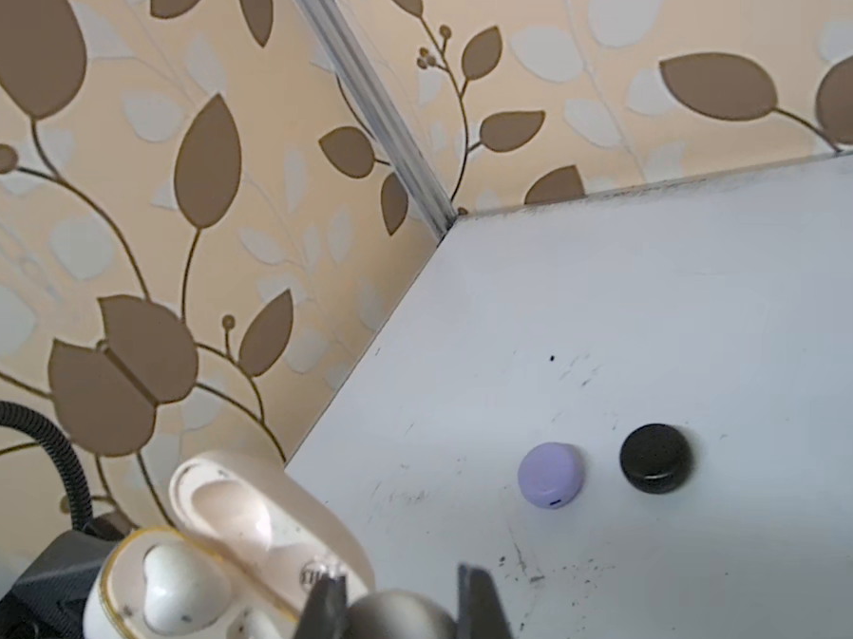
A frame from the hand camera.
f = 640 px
Planning a pinch grasp on the white earbud near [188, 594]: how wide is it?
(A) 3.2 centimetres
(B) 1.7 centimetres
B
Along the viewing direction, how far away is the white earbud near [188, 594]?
(A) 19.5 centimetres
(B) 12.7 centimetres
B
